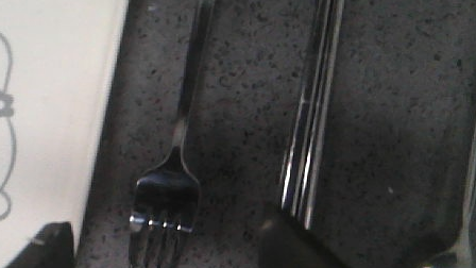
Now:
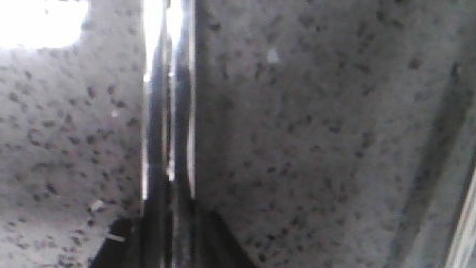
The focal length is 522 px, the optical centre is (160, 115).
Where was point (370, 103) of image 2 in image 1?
[414, 79]
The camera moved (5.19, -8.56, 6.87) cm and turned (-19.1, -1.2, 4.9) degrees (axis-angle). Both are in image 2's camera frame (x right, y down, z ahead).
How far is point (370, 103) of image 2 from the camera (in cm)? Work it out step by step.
Same point in image 1: (414, 79)
Lens distortion: small
Corrected for the turn = (414, 79) rotated by (19.1, 1.2, -4.9) degrees = (440, -134)
Disparity in y = -134 − 103 = -237 px
Pixels from centre = -134 − 115 = -249 px
Depth = (focal length × move down − pixels from centre × move ahead) / disparity = (522 × (-8.56) − (-249) × 6.87) / (-237) = (-4468.32 − (-1710.63)) / (-237) = -2757.69 / (-237) = 11.6 cm
